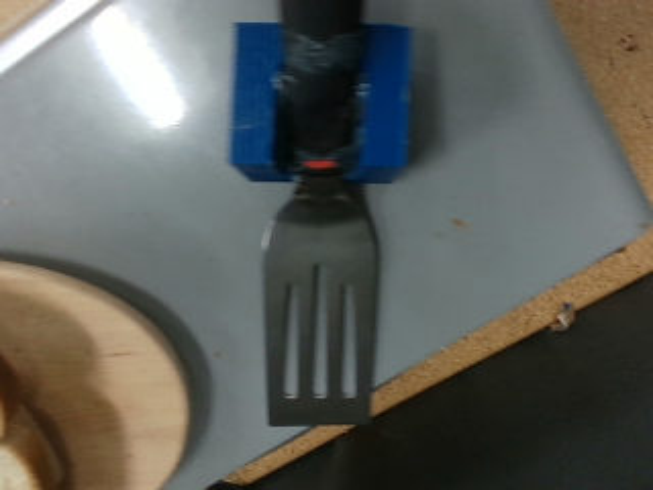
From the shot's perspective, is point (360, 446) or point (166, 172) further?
point (360, 446)

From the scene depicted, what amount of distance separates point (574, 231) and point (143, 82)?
16.4cm

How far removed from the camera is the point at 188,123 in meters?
0.22

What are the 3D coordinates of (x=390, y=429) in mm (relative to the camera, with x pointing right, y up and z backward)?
(44, -149, -500)

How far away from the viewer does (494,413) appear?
17.77 inches

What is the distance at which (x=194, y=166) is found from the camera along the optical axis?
0.22 m

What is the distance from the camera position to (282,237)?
0.23 meters

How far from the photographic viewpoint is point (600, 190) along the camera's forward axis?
0.23 metres

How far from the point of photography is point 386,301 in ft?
0.79

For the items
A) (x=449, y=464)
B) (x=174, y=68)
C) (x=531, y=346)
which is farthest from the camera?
(x=531, y=346)

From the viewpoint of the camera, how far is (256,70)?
0.17 meters

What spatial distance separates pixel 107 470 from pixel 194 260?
88 mm

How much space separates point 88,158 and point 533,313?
38.4 centimetres

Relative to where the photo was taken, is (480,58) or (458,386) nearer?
(480,58)

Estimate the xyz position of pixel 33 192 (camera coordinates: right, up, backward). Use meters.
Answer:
(-0.109, 0.018, -0.227)

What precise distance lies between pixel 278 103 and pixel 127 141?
74 millimetres

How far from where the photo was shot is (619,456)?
0.36 metres

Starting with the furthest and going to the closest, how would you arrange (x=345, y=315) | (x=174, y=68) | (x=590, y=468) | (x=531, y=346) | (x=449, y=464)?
(x=531, y=346) → (x=449, y=464) → (x=590, y=468) → (x=345, y=315) → (x=174, y=68)

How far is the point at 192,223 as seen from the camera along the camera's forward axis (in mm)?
230

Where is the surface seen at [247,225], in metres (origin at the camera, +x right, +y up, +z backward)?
(-0.033, 0.006, -0.230)

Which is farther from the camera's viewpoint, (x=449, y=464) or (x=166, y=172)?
(x=449, y=464)

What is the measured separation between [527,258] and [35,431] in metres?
0.18

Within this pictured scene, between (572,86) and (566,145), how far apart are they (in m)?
0.02
